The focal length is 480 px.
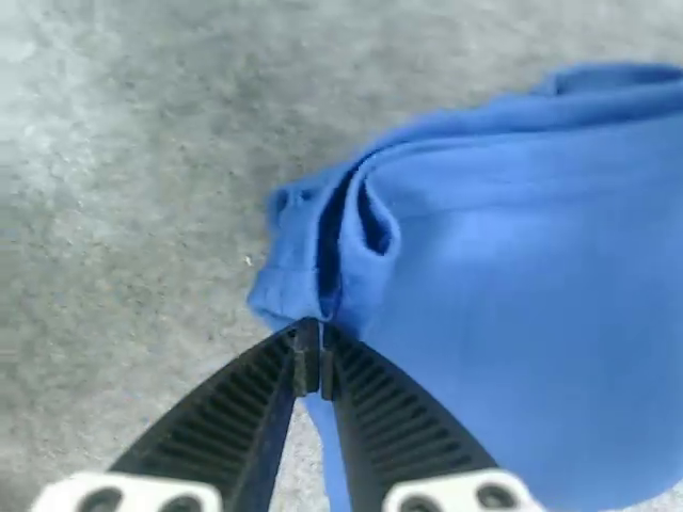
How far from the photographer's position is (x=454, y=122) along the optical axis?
0.134 metres

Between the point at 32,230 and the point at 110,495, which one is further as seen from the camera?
the point at 32,230

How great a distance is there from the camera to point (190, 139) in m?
0.149

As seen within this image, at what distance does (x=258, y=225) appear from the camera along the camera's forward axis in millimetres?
162

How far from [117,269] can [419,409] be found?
0.124m

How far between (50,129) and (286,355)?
104 mm

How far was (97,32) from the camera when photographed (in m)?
0.136

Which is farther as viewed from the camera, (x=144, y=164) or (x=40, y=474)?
(x=40, y=474)

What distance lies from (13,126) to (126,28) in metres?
0.049

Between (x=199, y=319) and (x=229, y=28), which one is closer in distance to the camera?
(x=229, y=28)

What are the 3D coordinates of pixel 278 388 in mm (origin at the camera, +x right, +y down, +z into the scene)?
(-16, 29, 104)

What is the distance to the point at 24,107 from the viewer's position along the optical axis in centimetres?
14.5

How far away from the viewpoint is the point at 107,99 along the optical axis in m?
0.144

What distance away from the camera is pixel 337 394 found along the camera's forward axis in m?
0.111

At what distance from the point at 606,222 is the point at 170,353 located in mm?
161

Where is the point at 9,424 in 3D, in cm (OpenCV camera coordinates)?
(-14.7, 7.2, 20.5)

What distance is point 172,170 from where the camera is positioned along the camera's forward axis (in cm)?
15.4

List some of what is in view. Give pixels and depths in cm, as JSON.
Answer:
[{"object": "blue shirt", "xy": [512, 277], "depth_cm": 15.8}]
